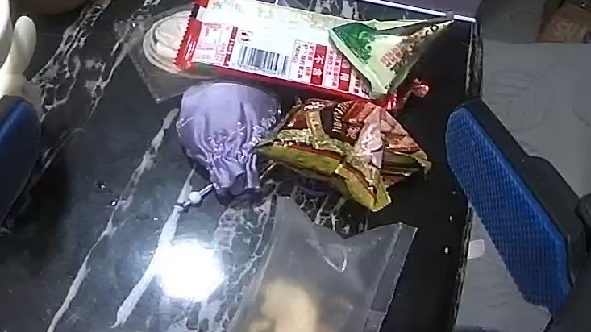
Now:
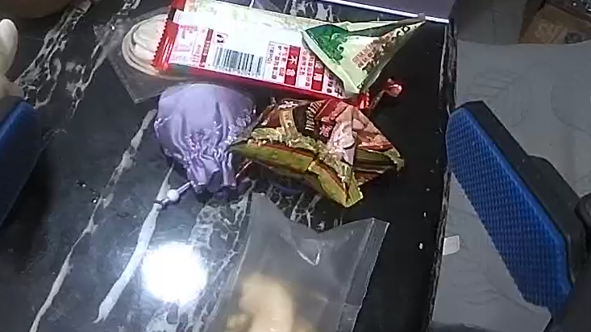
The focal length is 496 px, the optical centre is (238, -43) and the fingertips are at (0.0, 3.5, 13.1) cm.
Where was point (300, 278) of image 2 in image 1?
[325, 284]
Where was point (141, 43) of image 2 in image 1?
[163, 41]
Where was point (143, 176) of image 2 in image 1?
[164, 177]
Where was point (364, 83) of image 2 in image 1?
[391, 83]
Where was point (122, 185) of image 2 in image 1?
[143, 187]
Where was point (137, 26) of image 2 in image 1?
[159, 23]
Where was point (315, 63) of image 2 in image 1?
[342, 62]
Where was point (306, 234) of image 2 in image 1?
[332, 238]
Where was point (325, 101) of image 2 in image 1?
[352, 102]
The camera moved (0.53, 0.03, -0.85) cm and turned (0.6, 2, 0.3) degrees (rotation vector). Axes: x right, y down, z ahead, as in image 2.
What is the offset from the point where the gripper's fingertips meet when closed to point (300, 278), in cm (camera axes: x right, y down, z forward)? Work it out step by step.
Same point in image 1: (325, 284)
Lens distortion: too large to triangulate
Estimated depth ≈ 21.3 cm
Right of the camera ≈ 3.2 cm
Down from the camera ≈ 16.3 cm
From the fingertips = (right, down, depth) − fingertips = (3.2, 16.3, 21.3) − (0.0, 3.5, 13.1) = (3.2, 12.8, 8.2) cm
Would the fingertips close on that exact spot? no
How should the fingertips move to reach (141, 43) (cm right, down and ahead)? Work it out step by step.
Same point in image 1: (163, 41)
Lens distortion: small
Corrected for the turn = (163, 41) rotated by (-0.6, -2, -0.3) degrees = (145, 47)
Parallax in x = 145 − 141 = 4 px, too small to triangulate
Estimated depth ≈ 32.2 cm
Right of the camera ≈ -6.4 cm
Down from the camera ≈ 5.7 cm
From the fingertips = (right, down, depth) − fingertips = (-6.4, 5.7, 32.2) − (0.0, 3.5, 13.1) = (-6.4, 2.2, 19.1) cm
Would the fingertips close on that exact spot? no
